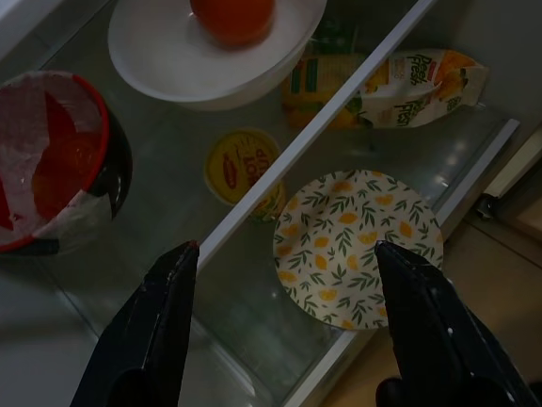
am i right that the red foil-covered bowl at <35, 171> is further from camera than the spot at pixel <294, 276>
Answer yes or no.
No

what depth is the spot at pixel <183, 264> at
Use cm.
9.4 cm

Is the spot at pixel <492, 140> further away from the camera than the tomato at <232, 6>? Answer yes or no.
Yes

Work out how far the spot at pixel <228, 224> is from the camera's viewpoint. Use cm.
20.6 cm

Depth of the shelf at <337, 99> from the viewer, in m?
0.239 m

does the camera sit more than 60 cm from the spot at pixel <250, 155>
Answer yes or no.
No

